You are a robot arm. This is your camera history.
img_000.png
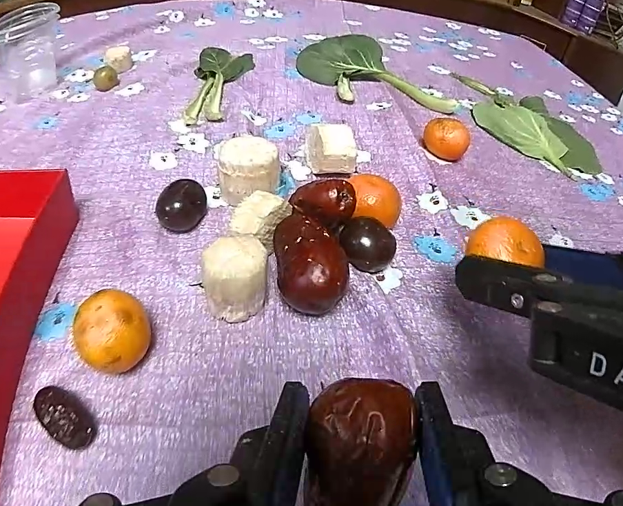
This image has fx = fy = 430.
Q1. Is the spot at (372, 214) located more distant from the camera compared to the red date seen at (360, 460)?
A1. Yes

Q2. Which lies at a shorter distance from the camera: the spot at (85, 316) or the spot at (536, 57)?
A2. The spot at (85, 316) is the nearer one.

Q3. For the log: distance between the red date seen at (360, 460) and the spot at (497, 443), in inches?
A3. They're about 3.4 inches apart.

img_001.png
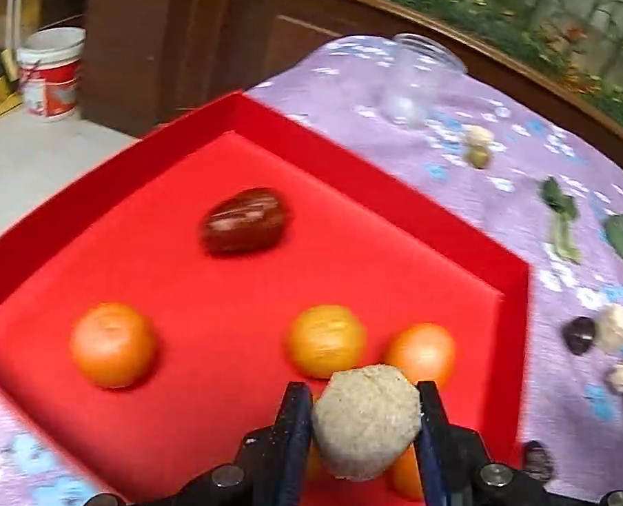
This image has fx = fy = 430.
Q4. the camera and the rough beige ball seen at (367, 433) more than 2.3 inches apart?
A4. Yes

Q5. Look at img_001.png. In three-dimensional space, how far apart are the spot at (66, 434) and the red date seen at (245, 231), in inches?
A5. Somewhere around 4.9 inches.

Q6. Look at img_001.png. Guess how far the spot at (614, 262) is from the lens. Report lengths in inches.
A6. Looks like 14.7 inches.

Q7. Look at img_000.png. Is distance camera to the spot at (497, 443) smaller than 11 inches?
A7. Yes

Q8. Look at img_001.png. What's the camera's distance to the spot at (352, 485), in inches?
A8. Somewhere near 6.1 inches.

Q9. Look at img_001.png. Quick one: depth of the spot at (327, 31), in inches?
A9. It's 49.2 inches away.

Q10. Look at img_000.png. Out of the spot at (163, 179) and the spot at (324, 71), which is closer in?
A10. Should be the spot at (163, 179).

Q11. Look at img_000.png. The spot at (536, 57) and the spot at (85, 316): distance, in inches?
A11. About 28.1 inches, straight-line.

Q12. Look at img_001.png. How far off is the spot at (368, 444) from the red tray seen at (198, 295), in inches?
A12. I get 5.0 inches.

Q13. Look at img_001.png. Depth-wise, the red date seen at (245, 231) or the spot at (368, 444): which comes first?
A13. The spot at (368, 444), by the look of it.

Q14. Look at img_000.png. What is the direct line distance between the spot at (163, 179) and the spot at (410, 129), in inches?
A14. About 7.3 inches, straight-line.

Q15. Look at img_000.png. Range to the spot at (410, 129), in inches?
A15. The spot at (410, 129) sits about 12.3 inches away.

